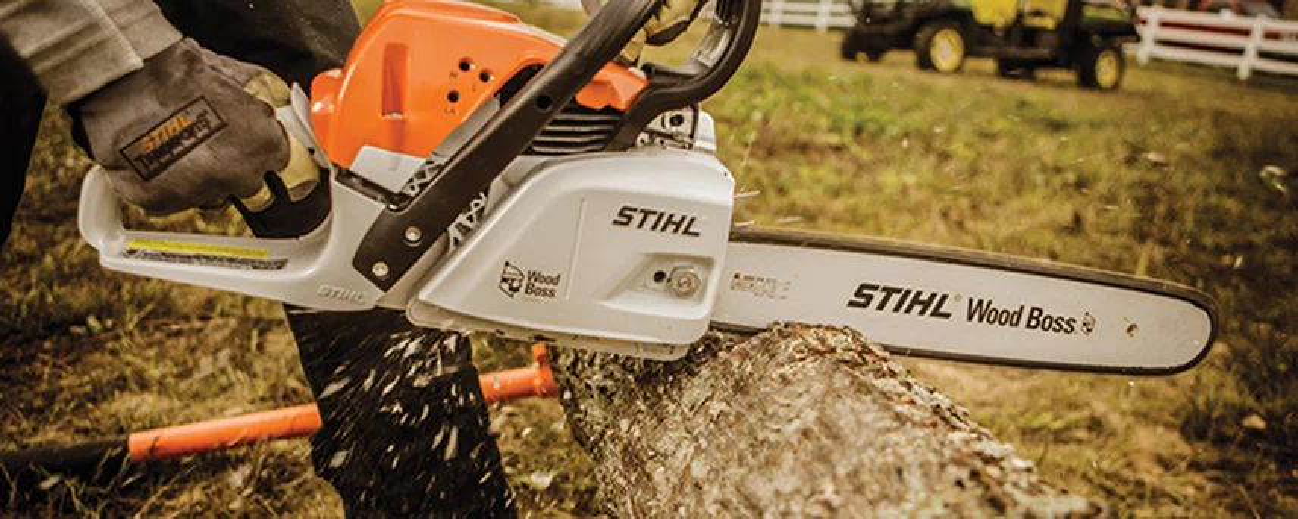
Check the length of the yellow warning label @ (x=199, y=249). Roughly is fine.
91 mm
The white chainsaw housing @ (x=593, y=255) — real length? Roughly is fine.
211 mm
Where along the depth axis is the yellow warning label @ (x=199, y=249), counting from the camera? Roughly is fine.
742 mm
